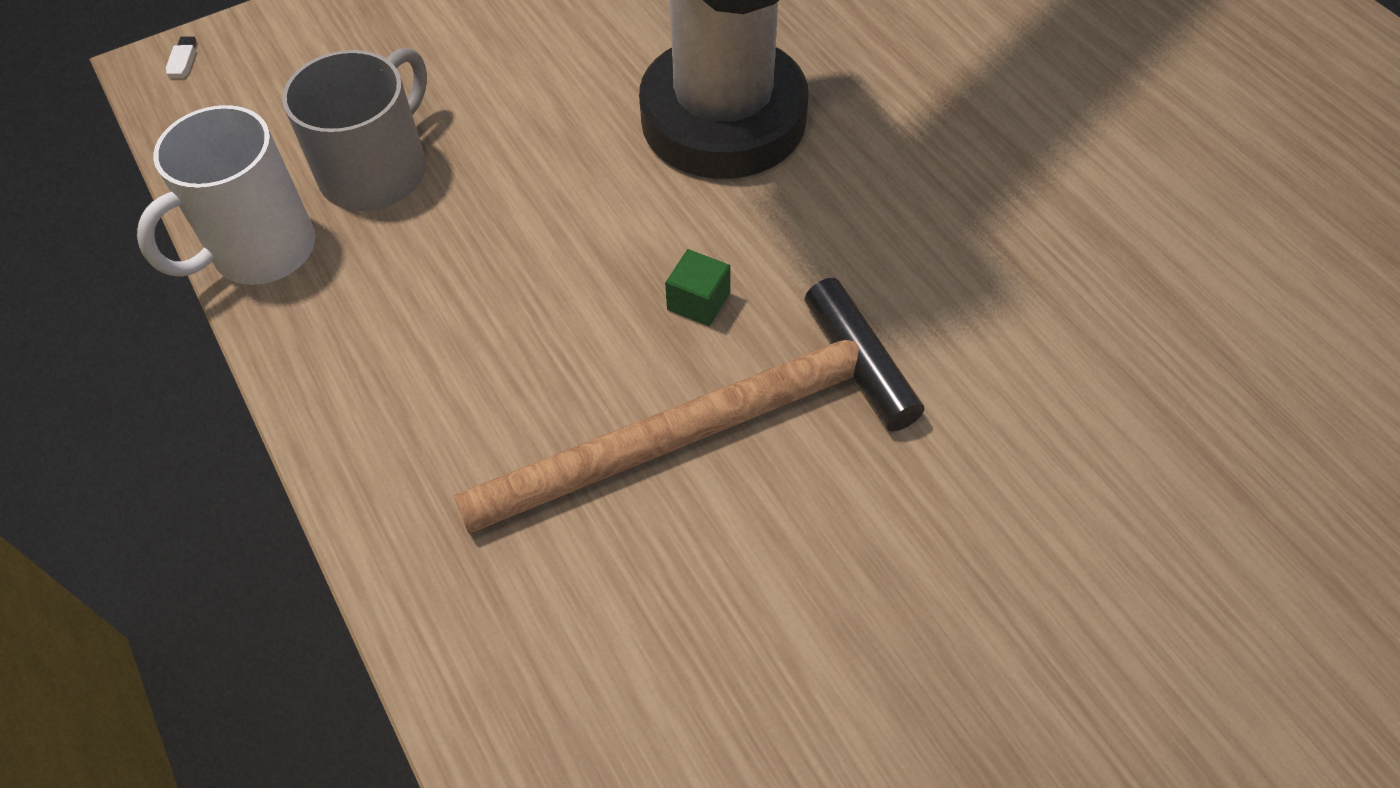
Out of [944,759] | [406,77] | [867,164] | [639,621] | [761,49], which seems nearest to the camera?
[944,759]

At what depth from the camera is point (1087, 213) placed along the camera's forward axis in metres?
0.81

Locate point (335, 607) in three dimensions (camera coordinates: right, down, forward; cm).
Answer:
(-50.7, 29.7, 156.5)

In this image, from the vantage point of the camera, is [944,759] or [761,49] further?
[761,49]

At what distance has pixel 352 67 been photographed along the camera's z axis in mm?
807

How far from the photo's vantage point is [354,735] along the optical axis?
146.8cm

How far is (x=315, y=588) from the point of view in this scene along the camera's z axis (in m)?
1.58

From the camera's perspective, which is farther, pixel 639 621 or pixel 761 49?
pixel 761 49

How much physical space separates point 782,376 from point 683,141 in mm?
208

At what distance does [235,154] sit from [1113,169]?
24.67 inches

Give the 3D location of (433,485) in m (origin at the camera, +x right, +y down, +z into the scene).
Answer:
(-0.165, 0.057, 0.696)

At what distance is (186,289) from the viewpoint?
1875mm

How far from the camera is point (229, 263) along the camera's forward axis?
766 mm

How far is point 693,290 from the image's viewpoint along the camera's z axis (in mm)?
734

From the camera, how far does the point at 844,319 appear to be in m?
0.73

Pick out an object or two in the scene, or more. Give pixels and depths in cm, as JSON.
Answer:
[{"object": "hammer", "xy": [712, 413], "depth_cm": 69.3}, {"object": "mug", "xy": [369, 148], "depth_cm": 77.4}]

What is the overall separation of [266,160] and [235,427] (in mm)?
1114

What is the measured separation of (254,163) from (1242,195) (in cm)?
68.2
